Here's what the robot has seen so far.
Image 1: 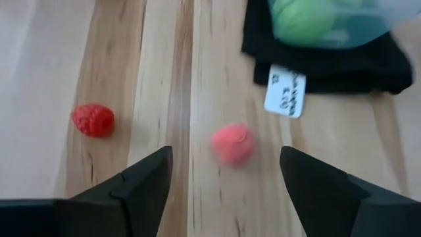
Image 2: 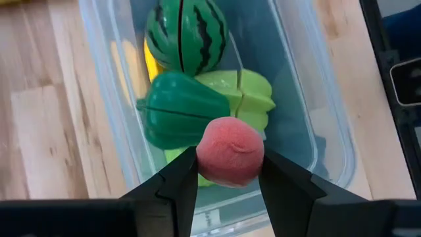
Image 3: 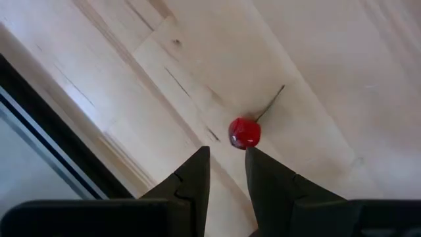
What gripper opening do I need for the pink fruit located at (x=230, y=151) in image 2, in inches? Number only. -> 1.1
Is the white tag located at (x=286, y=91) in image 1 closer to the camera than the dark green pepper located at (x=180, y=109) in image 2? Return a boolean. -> false
